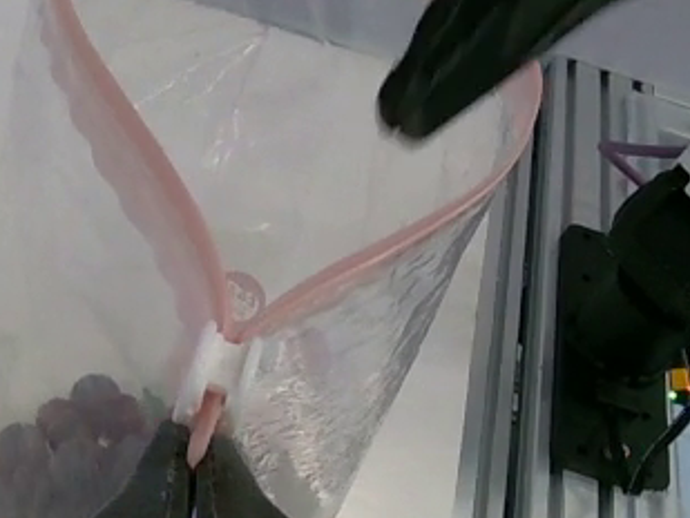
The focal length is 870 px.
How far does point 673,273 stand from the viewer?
0.496 metres

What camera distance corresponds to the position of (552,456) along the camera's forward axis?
527 mm

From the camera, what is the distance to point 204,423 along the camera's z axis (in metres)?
0.131

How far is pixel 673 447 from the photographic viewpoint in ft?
1.837

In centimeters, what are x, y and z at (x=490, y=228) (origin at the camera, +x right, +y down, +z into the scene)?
(10.1, -2.0, 64.7)

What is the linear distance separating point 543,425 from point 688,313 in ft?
0.346

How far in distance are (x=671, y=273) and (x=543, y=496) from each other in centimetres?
14.2

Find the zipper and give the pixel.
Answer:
(376,251)

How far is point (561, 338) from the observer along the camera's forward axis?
0.583 meters

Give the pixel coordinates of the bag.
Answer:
(231, 85)

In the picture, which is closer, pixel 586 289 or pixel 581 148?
pixel 586 289

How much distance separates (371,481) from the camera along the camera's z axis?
1.596 ft

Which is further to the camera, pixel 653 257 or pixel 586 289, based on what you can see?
pixel 586 289

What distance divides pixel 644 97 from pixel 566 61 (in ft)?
0.237

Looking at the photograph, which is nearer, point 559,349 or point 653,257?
point 653,257

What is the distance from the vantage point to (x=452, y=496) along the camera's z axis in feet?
1.622

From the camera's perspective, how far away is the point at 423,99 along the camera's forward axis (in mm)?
101

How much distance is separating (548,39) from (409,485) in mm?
416

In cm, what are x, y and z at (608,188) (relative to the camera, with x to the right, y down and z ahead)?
(19.8, -5.2, 70.8)
